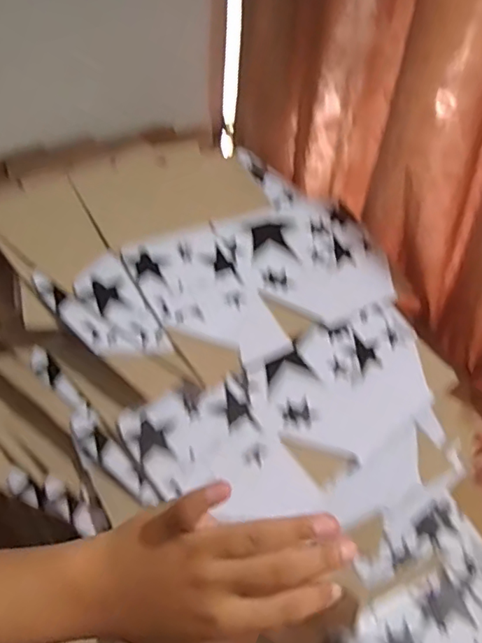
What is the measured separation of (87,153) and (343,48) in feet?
1.238

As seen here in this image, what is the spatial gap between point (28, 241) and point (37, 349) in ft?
0.415

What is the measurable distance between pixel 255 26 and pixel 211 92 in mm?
205

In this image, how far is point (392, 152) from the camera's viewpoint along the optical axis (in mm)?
787

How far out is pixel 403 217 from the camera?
0.850 m

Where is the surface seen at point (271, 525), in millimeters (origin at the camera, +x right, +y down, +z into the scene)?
(17, 108, 304)

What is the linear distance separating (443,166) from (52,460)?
62.0cm

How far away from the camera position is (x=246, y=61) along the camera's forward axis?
819 millimetres

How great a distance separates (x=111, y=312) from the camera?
2.050 ft

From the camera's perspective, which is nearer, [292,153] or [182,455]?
[182,455]

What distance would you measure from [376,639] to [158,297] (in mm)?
426

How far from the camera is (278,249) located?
2.554 ft

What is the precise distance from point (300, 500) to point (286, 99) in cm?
58.8

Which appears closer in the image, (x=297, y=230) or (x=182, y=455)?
(x=182, y=455)

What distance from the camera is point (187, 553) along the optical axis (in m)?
0.306

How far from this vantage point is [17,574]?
31.6cm

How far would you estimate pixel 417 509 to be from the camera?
2.242ft

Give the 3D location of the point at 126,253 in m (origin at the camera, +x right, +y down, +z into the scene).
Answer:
(-0.138, -0.085, 0.671)

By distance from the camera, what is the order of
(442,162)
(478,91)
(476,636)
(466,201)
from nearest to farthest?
(476,636)
(478,91)
(442,162)
(466,201)

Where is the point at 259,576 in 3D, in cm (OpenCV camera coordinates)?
(1.0, 13.1, 29.8)

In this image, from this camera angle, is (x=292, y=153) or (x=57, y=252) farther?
(x=292, y=153)

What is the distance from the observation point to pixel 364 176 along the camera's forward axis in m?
0.893

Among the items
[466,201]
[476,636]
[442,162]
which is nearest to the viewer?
[476,636]
